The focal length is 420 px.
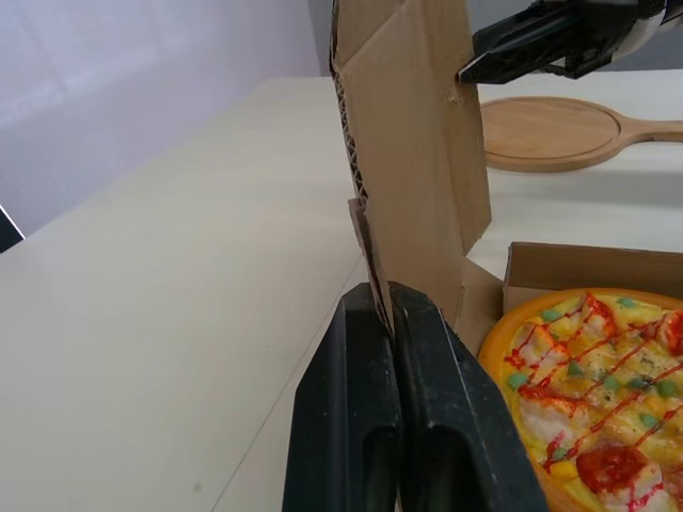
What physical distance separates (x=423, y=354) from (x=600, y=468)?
0.189m

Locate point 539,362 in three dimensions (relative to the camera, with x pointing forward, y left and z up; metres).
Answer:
(0.241, -0.112, -0.060)

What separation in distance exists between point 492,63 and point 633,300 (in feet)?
0.561

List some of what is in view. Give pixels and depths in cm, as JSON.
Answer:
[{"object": "wooden peel", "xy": [550, 128], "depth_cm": 50.6}]

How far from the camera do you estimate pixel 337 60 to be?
0.079 metres

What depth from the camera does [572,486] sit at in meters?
0.192

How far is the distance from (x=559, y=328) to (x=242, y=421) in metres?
0.212

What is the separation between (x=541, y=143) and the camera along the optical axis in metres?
0.482

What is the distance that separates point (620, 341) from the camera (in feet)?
0.799

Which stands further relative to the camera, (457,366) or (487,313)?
(487,313)

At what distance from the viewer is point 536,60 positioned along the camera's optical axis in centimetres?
25.3

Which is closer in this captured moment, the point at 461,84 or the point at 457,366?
the point at 457,366

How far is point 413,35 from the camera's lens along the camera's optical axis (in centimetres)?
17.3

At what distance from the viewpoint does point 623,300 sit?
263 millimetres

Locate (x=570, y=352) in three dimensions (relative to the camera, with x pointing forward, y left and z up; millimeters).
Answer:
(243, -132, -55)

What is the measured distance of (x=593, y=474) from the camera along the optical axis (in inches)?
7.66

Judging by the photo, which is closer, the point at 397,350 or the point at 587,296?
the point at 397,350

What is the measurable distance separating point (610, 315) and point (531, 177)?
0.237 metres
